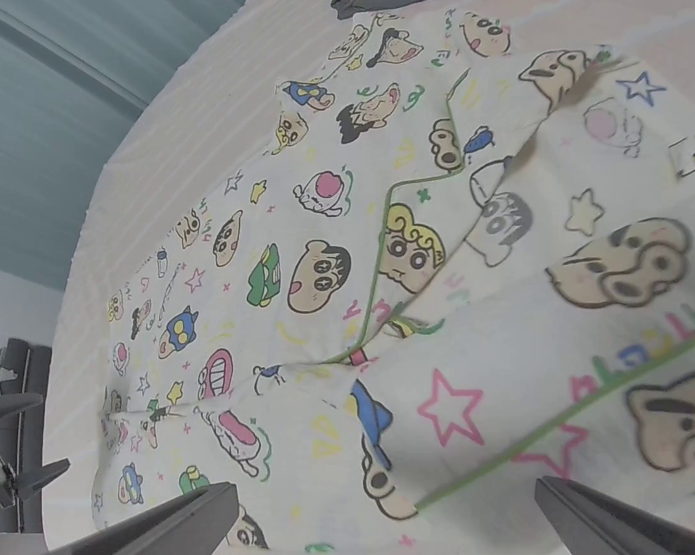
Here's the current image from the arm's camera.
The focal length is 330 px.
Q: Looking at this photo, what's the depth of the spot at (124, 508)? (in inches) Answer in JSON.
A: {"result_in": 9.4}
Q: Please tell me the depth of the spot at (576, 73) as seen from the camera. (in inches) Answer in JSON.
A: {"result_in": 5.4}
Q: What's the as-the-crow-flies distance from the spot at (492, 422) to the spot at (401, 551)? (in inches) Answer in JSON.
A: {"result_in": 3.3}
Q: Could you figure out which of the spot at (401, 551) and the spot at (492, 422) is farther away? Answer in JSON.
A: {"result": "spot at (401, 551)"}
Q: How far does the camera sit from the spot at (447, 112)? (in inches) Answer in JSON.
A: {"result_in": 7.6}
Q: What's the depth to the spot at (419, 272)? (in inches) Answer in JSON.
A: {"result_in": 6.5}
